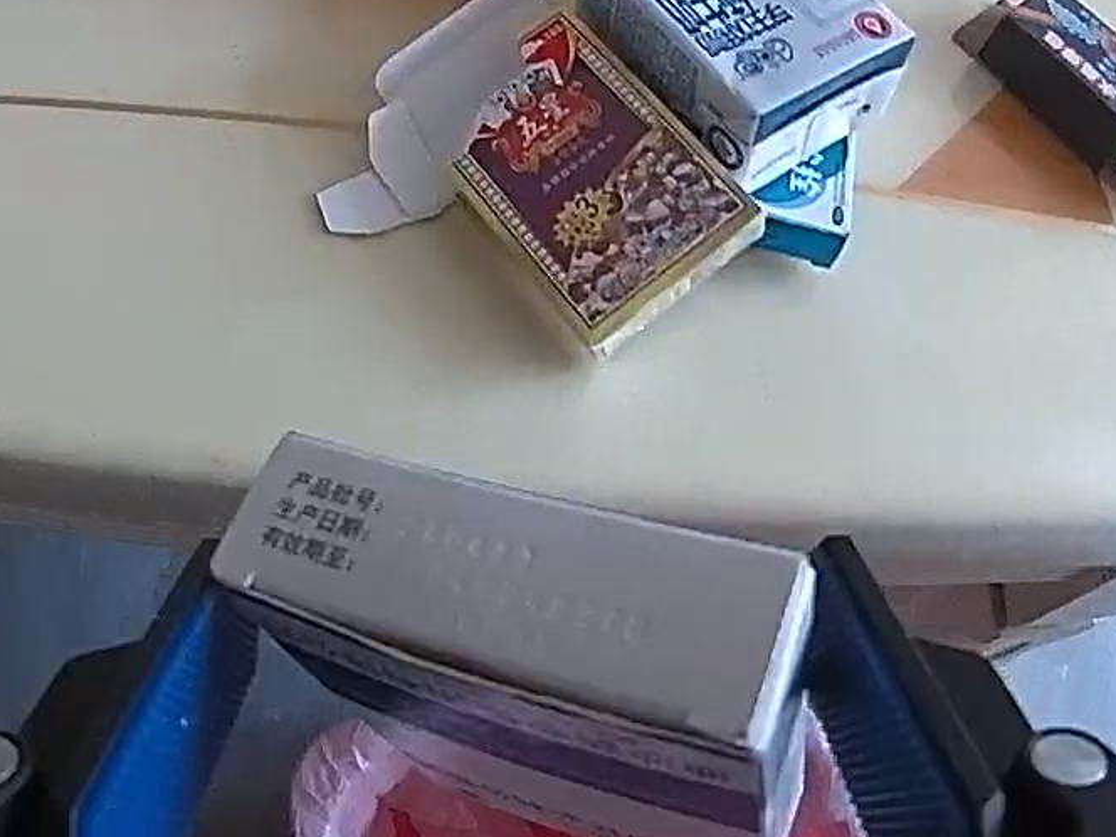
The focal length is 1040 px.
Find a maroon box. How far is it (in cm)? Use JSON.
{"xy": [600, 185], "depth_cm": 27.8}
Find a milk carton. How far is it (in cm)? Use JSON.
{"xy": [736, 14], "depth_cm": 28.0}
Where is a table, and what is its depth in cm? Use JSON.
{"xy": [29, 165], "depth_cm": 28.8}
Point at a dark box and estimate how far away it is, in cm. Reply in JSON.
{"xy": [1078, 83], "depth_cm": 35.5}
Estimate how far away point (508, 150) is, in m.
0.285
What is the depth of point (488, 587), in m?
0.095
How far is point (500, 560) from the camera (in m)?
0.096
